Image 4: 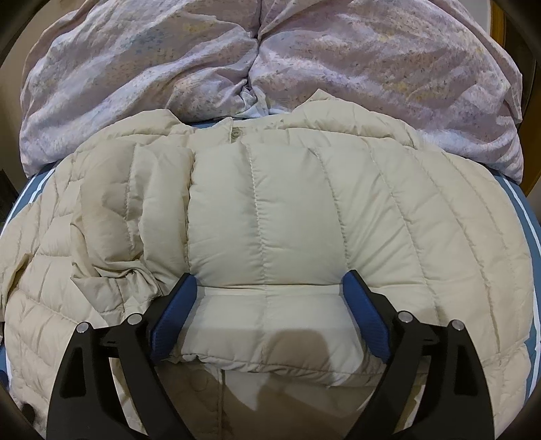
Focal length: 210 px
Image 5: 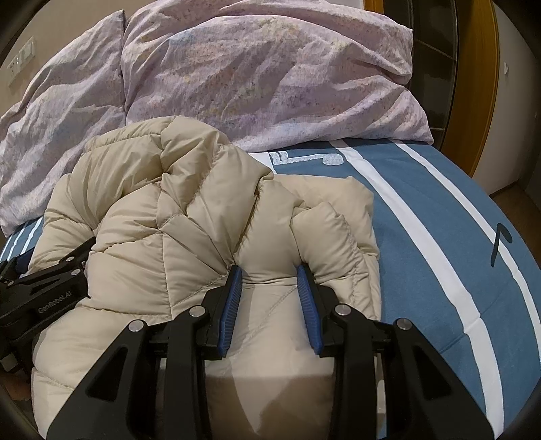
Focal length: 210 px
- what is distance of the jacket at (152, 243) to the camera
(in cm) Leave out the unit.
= 9.9
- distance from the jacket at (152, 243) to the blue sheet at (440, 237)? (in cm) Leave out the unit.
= 24.7
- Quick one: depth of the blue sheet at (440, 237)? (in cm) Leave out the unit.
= 16.2
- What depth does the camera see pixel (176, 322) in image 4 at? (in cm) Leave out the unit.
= 7.6
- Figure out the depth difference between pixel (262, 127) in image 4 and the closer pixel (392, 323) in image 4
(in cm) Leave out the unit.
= 11.6
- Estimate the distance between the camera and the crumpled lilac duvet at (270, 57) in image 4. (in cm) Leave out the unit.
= 20.2
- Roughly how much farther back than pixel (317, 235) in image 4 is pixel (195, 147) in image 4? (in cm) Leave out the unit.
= 5.0
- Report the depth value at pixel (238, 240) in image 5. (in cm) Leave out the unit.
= 11.7
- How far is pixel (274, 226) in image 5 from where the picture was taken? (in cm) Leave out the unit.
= 11.3
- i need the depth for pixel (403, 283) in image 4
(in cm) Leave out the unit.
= 9.4
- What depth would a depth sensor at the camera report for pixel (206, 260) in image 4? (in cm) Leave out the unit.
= 10.6
